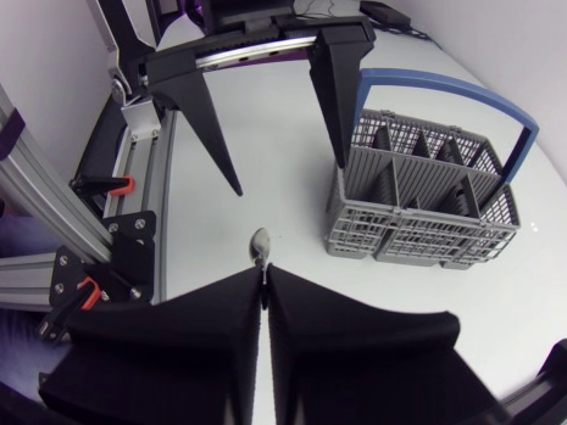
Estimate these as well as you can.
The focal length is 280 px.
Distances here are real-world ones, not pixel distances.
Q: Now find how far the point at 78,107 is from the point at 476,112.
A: 200.5 centimeters
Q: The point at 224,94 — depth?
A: 54.3 centimeters
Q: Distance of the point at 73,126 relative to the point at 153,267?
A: 164.0 centimeters
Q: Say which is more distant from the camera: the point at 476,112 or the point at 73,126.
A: the point at 73,126
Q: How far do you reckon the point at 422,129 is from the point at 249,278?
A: 32.6 centimeters
